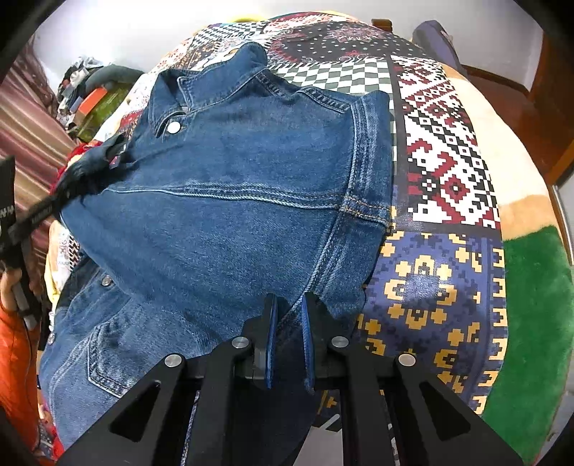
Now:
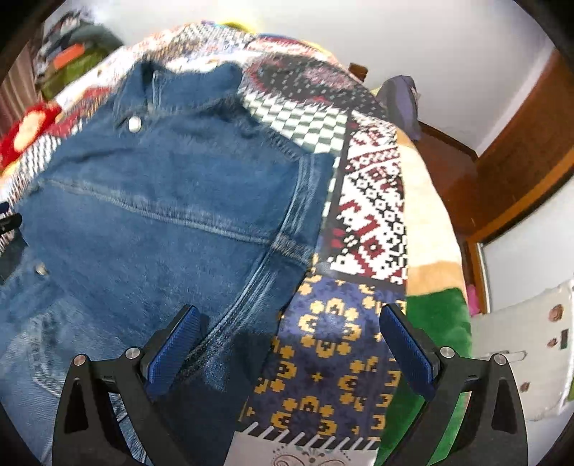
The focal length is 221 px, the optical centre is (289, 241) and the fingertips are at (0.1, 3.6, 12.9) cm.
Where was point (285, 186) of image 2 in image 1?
[343, 140]
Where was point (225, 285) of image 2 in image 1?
[296, 262]
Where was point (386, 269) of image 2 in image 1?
[476, 212]
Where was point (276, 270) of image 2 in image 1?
[349, 236]
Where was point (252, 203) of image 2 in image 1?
[311, 167]
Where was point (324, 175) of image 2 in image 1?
[382, 116]
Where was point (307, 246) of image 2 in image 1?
[381, 203]
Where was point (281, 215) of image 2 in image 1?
[345, 172]
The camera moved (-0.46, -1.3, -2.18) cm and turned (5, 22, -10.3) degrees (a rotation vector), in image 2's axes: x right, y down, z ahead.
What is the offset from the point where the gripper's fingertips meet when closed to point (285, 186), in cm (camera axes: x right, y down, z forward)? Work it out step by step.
Match in image 1: (343, 140)
Lens distortion: too large to triangulate
Depth ≈ 17.1 cm
Right of the camera = (x - centre x) · depth / focal length = (285 - 289) · 17.1 / 221 = -0.3 cm
Down from the camera = (y - centre y) · depth / focal length = (186 - 241) · 17.1 / 221 = -4.3 cm
Offset = (right, down, depth) - fingertips = (-0.3, -4.3, 17.1) - (0.1, 3.6, 12.9) = (-0.4, -7.9, 4.2) cm
Would closing now pinch that exact spot? no
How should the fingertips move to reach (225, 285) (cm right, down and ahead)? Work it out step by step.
Match in image 1: (296, 262)
Lens distortion: too large to triangulate
Depth ≈ 13.5 cm
Right of the camera ≈ -4.1 cm
Down from the camera ≈ 2.8 cm
Offset = (right, down, depth) - fingertips = (-4.1, 2.8, 13.5) - (0.1, 3.6, 12.9) = (-4.2, -0.8, 0.6) cm
Would closing now pinch that exact spot? maybe
